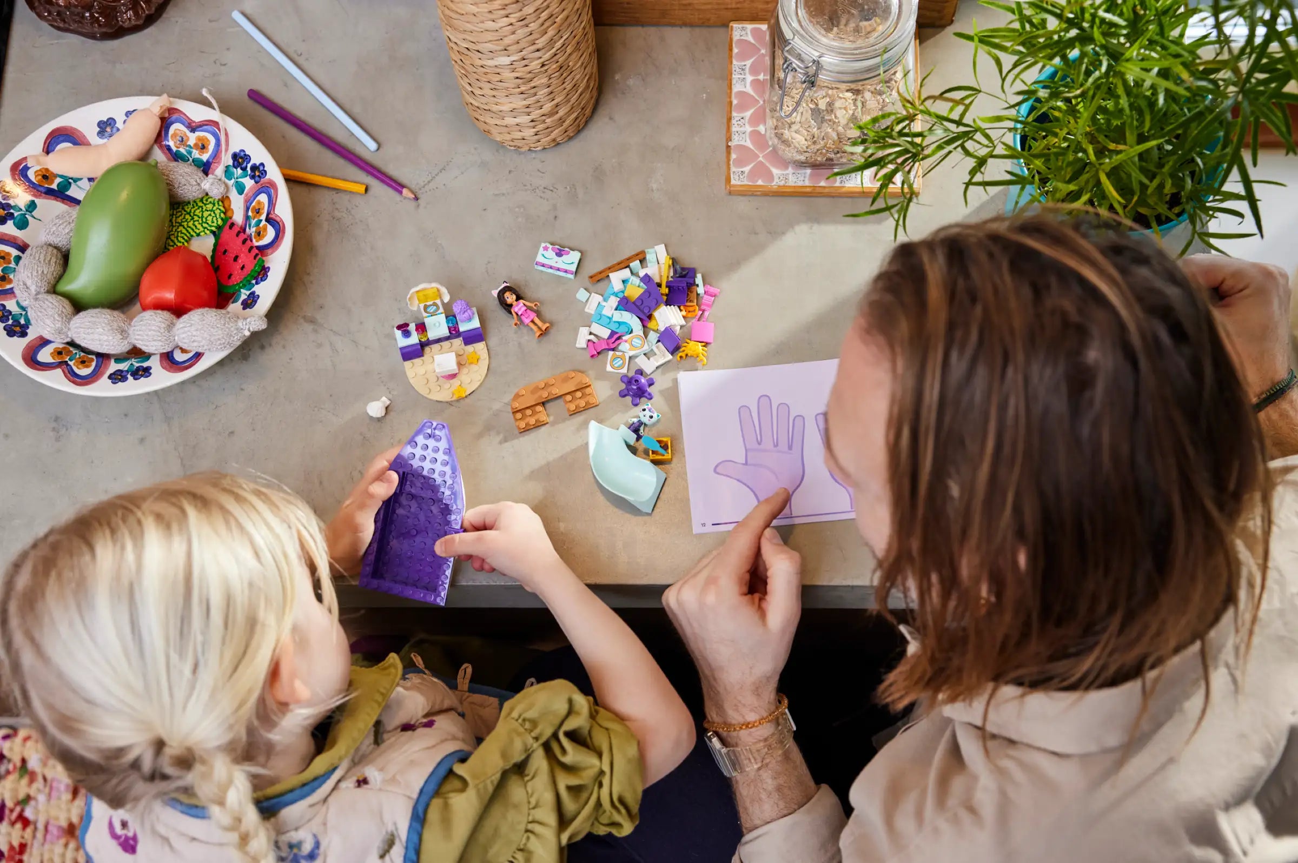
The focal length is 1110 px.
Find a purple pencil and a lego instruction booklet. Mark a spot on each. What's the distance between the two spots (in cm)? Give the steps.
Purple pencil: pixel (328, 141), depth: about 79.0 cm
Lego instruction booklet: pixel (758, 443), depth: about 71.8 cm
Offset across the image: about 36.9 cm
Depth offset = 79.0 - 71.8 = 7.2 cm
Straight-line distance = sqrt(offset across the image^2 + depth offset^2) = sqrt(36.9^2 + 7.2^2) = 37.6 cm
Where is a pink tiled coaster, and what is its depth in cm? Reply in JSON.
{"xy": [752, 130], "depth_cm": 78.3}
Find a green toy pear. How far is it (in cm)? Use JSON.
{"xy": [116, 237], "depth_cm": 71.7}
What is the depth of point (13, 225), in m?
0.75
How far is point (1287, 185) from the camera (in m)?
0.80
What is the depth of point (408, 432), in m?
0.73
